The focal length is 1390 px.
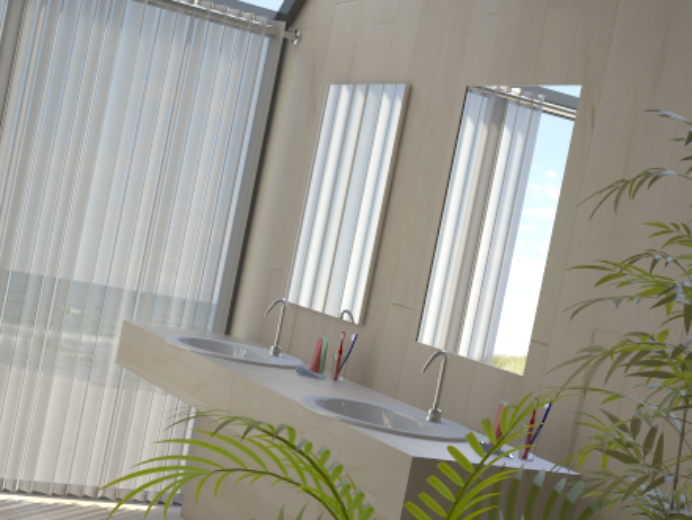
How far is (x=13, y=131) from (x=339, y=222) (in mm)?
1312

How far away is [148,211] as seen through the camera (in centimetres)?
570

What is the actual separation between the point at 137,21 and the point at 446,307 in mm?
1943

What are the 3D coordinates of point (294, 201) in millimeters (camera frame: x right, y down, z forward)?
(-207, -235, 5659)

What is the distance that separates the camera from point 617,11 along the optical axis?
12.9ft

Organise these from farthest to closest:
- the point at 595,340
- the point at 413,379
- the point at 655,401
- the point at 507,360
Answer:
the point at 413,379
the point at 507,360
the point at 595,340
the point at 655,401

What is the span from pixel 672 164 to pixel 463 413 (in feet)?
3.66

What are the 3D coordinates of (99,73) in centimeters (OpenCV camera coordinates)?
(-97, -74, 560)

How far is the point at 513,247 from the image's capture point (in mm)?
4192

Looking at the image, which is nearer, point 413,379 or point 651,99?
point 651,99

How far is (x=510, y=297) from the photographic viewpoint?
13.6 ft

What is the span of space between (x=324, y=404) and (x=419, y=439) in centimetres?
49

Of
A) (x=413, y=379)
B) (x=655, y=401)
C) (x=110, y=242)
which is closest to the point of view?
(x=655, y=401)

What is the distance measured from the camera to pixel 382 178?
16.3 ft

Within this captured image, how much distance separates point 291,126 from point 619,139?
2240mm

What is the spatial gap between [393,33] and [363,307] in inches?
40.3

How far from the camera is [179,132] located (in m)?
5.75

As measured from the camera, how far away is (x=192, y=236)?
5.80 meters

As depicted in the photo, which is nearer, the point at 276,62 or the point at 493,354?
the point at 493,354

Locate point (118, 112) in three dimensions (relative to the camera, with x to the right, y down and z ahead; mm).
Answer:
(-899, -585, 5609)

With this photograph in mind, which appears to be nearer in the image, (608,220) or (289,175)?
(608,220)

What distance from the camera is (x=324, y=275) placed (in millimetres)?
5253

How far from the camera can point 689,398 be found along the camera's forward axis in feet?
8.53
